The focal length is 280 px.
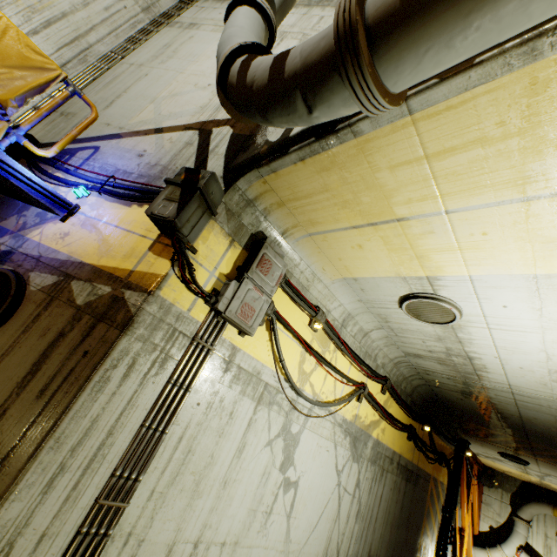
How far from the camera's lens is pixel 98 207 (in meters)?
3.59

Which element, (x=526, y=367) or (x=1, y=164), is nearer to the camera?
(x=1, y=164)

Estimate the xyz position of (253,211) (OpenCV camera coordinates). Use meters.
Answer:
(-0.33, -0.89, 3.73)

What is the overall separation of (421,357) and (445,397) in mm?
2603

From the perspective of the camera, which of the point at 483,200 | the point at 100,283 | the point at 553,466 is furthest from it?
the point at 553,466

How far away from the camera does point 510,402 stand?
591cm

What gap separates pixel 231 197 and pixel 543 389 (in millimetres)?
6121

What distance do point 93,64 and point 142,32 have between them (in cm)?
144

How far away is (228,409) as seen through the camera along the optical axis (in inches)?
137

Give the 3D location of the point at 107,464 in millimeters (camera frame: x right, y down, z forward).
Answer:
(-1584, 1721, 2580)

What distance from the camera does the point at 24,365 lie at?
2633 mm

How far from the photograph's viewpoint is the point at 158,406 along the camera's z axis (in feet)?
9.43

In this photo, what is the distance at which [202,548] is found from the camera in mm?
3225

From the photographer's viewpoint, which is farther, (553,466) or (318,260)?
(553,466)

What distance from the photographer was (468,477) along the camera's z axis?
11.9 m

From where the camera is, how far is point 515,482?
41.7ft

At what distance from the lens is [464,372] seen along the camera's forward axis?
223 inches

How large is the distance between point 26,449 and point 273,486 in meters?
3.07

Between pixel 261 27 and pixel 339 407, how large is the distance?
5797mm

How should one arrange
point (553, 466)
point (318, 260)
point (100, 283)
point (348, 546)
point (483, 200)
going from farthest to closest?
1. point (553, 466)
2. point (348, 546)
3. point (318, 260)
4. point (100, 283)
5. point (483, 200)

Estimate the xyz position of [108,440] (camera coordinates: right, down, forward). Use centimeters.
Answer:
(-158, 151, 259)

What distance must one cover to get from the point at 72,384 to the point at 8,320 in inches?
45.0

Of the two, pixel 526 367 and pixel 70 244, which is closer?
pixel 70 244
